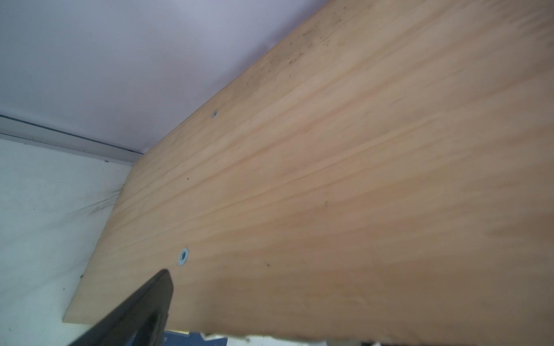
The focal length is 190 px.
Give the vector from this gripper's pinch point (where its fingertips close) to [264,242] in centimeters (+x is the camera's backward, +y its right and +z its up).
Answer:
(-0.1, -0.3, 1.8)

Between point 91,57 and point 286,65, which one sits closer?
point 286,65

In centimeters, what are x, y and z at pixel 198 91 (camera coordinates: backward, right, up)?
(-25.6, -9.6, 9.7)

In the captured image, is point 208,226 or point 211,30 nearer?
point 208,226

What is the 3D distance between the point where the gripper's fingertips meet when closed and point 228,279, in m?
0.02

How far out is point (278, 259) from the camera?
3.40 inches

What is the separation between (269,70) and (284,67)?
0.02 metres

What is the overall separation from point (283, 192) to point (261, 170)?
0.081 feet

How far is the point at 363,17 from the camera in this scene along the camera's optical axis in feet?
0.40

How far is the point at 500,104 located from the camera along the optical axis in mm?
63

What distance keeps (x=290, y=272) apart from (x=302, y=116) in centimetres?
8.1

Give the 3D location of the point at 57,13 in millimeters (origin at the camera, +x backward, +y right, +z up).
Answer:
(-158, -174, 120)

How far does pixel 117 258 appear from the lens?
19.0cm

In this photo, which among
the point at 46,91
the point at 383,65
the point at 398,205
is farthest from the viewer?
the point at 46,91

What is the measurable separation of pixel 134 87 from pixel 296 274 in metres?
0.27

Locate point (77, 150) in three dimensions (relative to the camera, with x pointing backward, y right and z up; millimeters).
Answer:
(-270, -270, 26)

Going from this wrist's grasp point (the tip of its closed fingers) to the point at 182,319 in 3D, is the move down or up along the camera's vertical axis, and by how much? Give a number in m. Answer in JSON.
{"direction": "down", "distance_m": 0.025}

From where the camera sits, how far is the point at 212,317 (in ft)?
0.31

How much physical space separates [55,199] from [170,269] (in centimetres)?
21.7

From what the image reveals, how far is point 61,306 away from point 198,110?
24.9cm

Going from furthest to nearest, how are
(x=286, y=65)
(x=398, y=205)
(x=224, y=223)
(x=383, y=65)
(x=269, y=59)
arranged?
(x=269, y=59), (x=286, y=65), (x=224, y=223), (x=383, y=65), (x=398, y=205)

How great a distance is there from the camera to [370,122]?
8.8cm

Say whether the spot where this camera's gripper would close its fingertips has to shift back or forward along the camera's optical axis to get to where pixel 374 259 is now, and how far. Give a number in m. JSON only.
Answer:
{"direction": "back", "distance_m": 0.029}

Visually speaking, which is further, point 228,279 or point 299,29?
point 299,29

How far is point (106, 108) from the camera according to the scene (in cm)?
25.2

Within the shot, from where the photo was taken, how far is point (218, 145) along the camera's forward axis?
0.551 ft

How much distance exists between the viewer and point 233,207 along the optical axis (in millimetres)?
121
